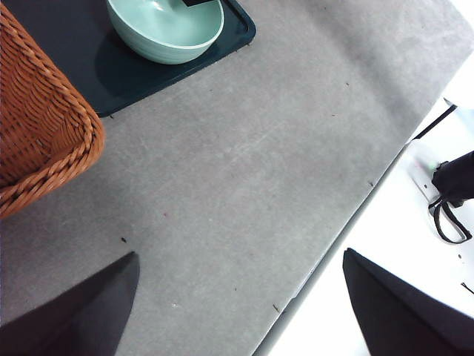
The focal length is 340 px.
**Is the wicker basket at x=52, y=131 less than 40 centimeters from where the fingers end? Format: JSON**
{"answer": true}

